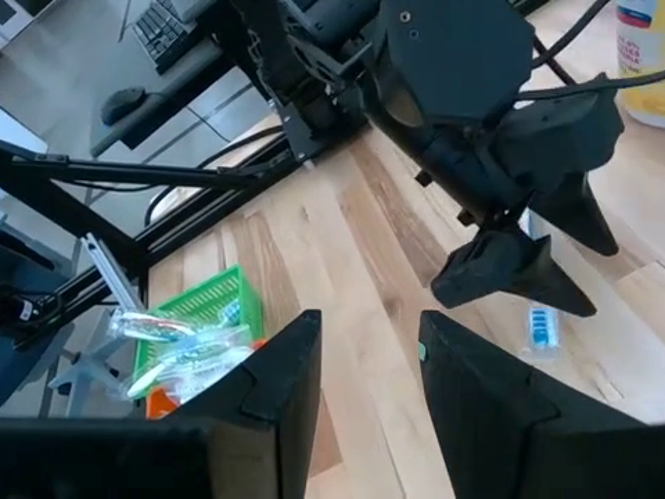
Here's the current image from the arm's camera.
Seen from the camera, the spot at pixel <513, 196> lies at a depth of 11 in.
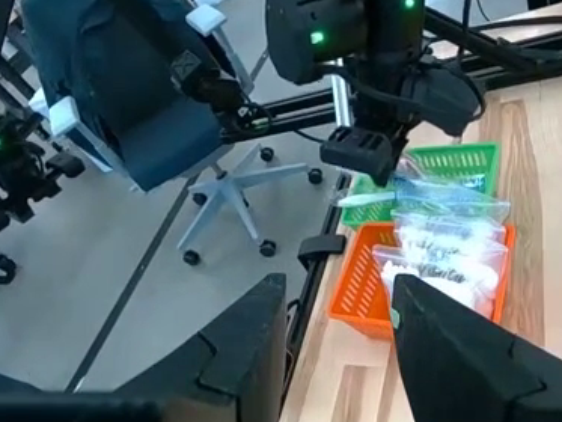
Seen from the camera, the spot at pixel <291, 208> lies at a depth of 80 in.
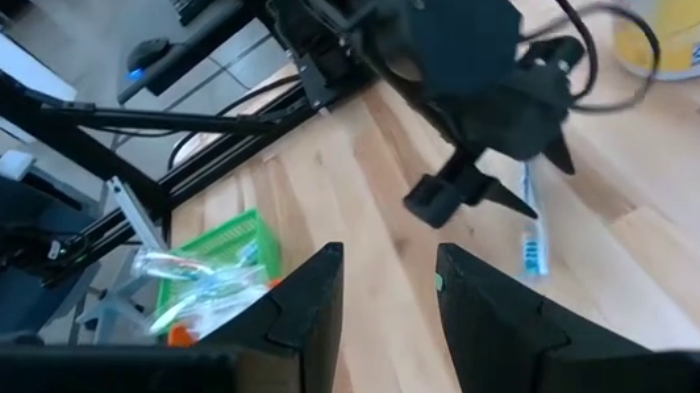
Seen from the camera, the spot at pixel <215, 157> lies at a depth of 27 in.
